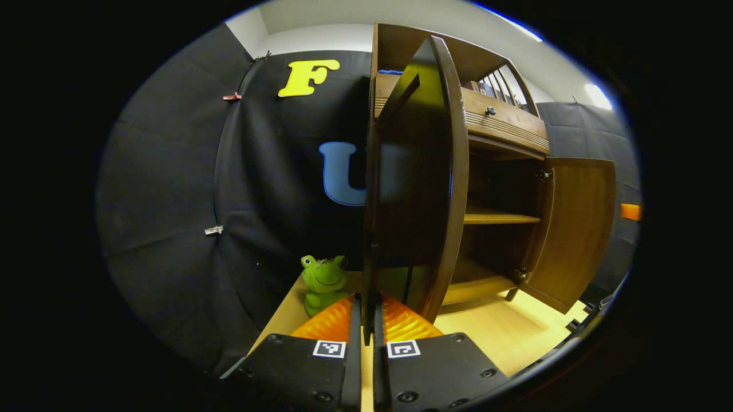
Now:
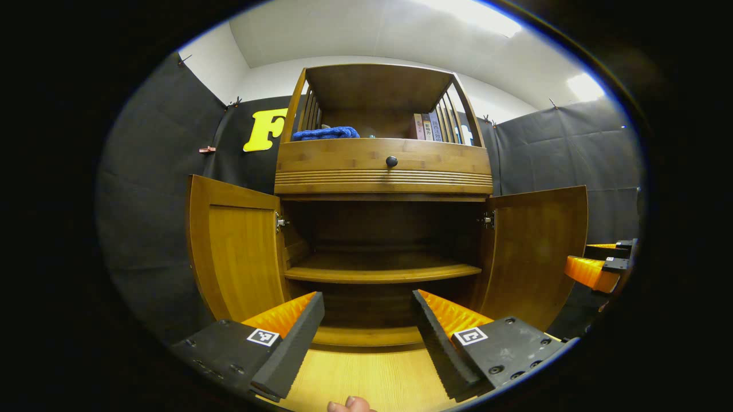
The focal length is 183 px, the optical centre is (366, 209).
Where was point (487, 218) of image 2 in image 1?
[546, 174]
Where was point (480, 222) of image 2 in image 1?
[538, 177]
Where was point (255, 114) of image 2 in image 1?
[292, 64]
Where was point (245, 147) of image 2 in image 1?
[280, 93]
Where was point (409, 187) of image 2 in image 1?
[501, 136]
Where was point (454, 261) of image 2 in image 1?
[508, 212]
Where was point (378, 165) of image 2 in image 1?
[478, 111]
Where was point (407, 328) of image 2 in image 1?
[469, 281]
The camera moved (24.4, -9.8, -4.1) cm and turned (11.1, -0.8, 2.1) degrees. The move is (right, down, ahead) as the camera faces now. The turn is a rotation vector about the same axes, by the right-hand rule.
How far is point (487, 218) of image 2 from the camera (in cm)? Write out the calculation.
In image 1: (546, 174)
Lens distortion: too large to triangulate
Estimated depth ≈ 38.8 cm
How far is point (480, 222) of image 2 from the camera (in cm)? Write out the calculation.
In image 1: (538, 177)
Lens distortion: too large to triangulate
Estimated depth ≈ 42.8 cm
